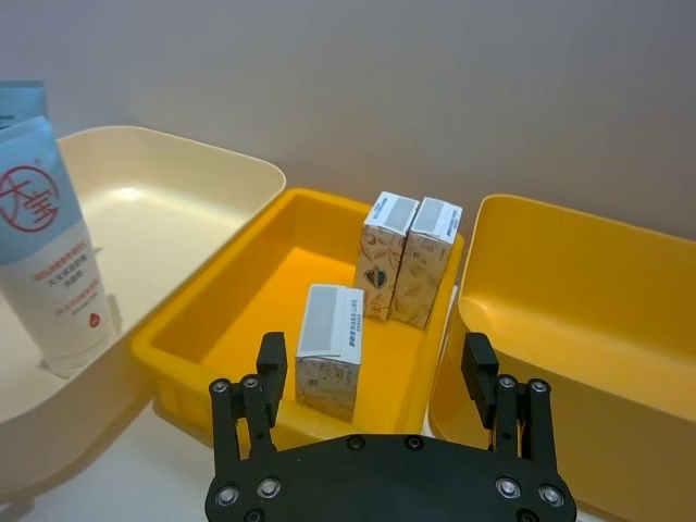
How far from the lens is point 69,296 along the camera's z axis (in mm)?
274

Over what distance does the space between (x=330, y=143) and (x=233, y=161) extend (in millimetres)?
115

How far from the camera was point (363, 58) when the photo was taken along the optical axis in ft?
1.209

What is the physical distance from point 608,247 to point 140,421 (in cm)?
39.7

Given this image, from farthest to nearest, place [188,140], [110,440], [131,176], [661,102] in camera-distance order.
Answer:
[131,176] → [188,140] → [661,102] → [110,440]

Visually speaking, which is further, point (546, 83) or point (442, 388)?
point (546, 83)

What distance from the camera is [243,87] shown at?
0.424m

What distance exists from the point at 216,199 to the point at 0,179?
10.68 inches

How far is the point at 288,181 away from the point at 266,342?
327mm

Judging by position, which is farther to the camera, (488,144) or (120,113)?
(120,113)

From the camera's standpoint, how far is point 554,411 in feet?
0.761

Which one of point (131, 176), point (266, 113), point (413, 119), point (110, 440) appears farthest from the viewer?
point (131, 176)

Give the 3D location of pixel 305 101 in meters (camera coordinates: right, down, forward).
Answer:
(-0.043, -0.153, 0.409)

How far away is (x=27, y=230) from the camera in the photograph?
243 millimetres

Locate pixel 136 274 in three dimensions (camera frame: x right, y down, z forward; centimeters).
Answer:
(-20.5, 1.3, 40.8)

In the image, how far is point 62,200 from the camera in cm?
26.4

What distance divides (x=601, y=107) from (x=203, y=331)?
35.0 cm

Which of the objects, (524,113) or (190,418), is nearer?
(190,418)

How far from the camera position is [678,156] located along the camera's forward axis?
327 mm

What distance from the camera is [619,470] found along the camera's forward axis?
0.239m

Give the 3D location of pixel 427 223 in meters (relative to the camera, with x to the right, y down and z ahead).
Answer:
(0.062, -0.030, 0.344)

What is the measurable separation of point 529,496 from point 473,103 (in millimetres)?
321

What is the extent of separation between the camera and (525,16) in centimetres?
31.2
